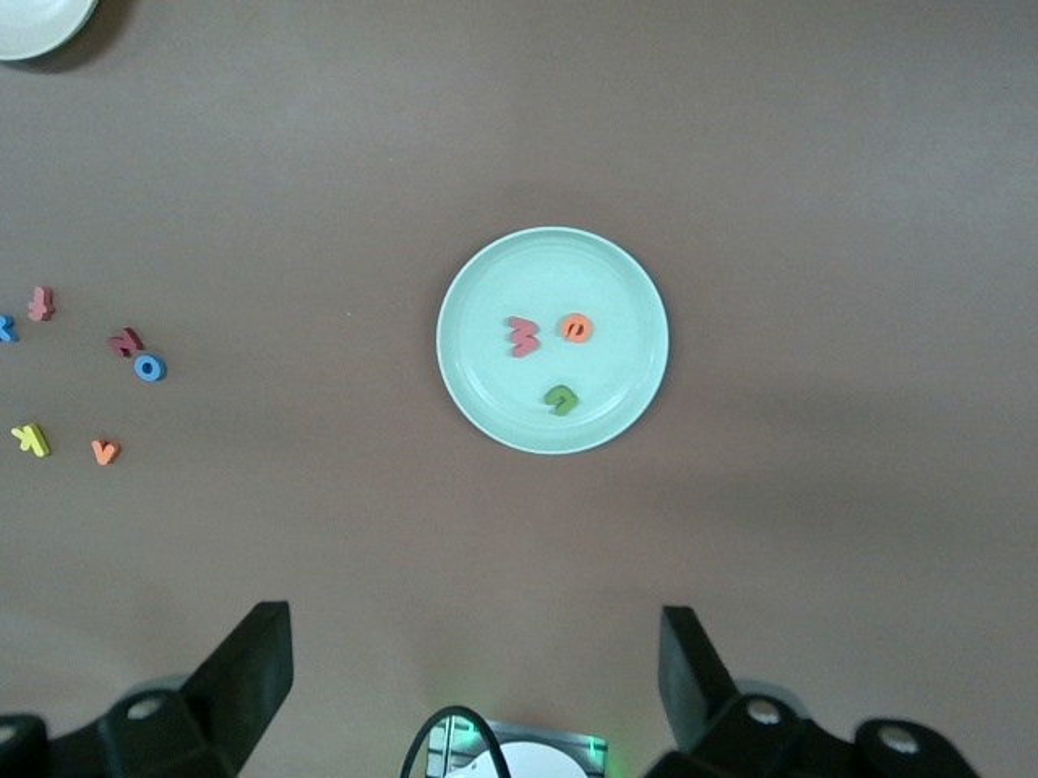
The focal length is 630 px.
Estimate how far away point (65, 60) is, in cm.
52.8
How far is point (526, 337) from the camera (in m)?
0.555
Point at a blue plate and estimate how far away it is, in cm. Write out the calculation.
Location: (542, 274)
Opposite edges: (437, 340), (667, 340)
Size in the image = 667 - 437 = 230 px
Actual size ≈ 19.7 cm
Depth = focal length · actual size / size in the image = 630 · 19.7 / 230 = 54.0 cm
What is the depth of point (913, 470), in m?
0.570
